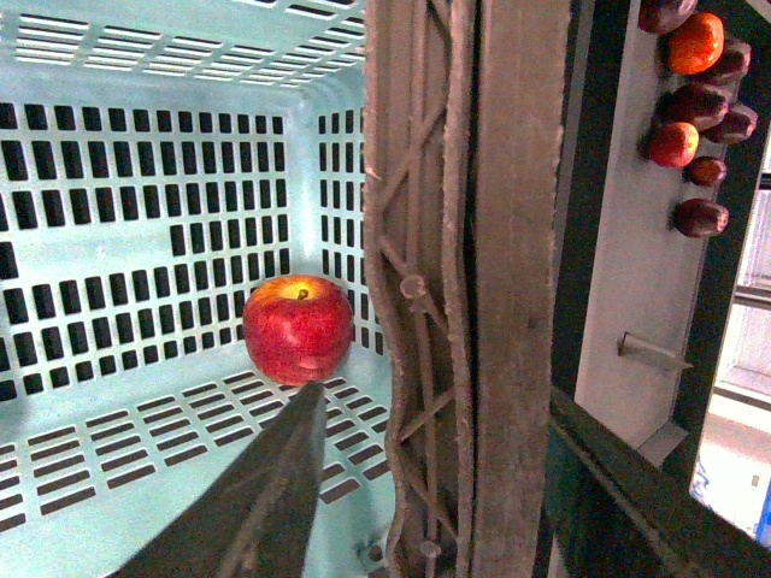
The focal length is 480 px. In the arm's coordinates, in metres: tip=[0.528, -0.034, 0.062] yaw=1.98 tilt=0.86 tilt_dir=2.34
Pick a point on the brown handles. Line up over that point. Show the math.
Brown handles: pixel (511, 241)
Going straight down, the gripper lands at: (51, 242)
Offset right in the image ≈ -0.012 m (measured in the arm's xy plane; from this camera angle, the point appears right of the landing spot)
Offset up in the image ≈ 0.036 m
Image right, in the arm's axes = (cos(yaw), sin(yaw)) = (cos(1.98), sin(1.98)) = (-0.398, 0.917)
Image up, in the arm's axes = (-sin(yaw), cos(yaw)) = (-0.917, -0.398)
Move = offset right × image right + offset up × image up = -0.012 × (-0.398, 0.917) + 0.036 × (-0.917, -0.398) = (-0.028, -0.025) m
Goal = tip + move = (0.528, -0.034) + (-0.028, -0.025) = (0.500, -0.059) m
Distance to move = √((-0.028)² + (-0.025)²) = 0.038 m
Already lined up (within 0.02 m)? 0.038 ≥ 0.02, so no
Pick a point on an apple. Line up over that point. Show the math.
Apple: pixel (298, 329)
Going straight down, the gripper lands at: (51, 242)
Offset right in the image ≈ 0.117 m
Offset up in the image ≈ -0.062 m
Image right, in the arm's axes = (cos(yaw), sin(yaw)) = (cos(1.98), sin(1.98)) = (-0.398, 0.917)
Image up, in the arm's axes = (-sin(yaw), cos(yaw)) = (-0.917, -0.398)
Move = offset right × image right + offset up × image up = 0.117 × (-0.398, 0.917) + (-0.062) × (-0.917, -0.398) = (0.010, 0.132) m
Goal = tip + move = (0.528, -0.034) + (0.010, 0.132) = (0.538, 0.098) m
Distance to move = √(0.010² + 0.132²) = 0.132 m
Already lined up (within 0.02 m)? 0.132 ≥ 0.02, so no
